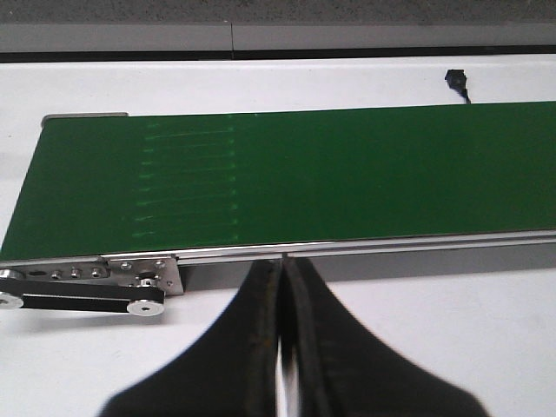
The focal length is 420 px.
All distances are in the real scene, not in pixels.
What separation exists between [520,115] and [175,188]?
1.112 feet

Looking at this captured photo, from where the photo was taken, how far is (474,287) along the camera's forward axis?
0.389 m

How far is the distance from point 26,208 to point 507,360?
1.336 ft

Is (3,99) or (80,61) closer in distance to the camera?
(3,99)

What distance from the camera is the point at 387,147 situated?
0.394 m

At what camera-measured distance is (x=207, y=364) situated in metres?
0.066

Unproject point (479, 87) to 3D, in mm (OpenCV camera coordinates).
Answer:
(263, -133, 561)

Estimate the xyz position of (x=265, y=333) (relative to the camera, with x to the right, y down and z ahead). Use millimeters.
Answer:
(-2, 26, 77)

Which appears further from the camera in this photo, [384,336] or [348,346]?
[384,336]

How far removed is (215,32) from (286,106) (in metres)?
0.136

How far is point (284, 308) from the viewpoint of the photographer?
0.108m

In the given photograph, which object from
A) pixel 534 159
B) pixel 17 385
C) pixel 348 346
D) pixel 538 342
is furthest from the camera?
pixel 534 159

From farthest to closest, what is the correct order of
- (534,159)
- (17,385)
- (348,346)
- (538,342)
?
1. (534,159)
2. (538,342)
3. (17,385)
4. (348,346)

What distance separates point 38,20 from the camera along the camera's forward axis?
0.521 metres

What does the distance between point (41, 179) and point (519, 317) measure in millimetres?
425

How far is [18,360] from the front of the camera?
337 millimetres

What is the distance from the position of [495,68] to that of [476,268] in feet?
1.064

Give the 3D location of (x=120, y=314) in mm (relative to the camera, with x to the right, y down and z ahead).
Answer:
(-134, 106, 361)

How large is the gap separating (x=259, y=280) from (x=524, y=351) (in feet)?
1.131

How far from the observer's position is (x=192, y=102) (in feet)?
1.719

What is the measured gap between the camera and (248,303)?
0.298ft

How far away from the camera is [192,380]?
0.200 ft

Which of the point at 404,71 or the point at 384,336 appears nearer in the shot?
the point at 384,336
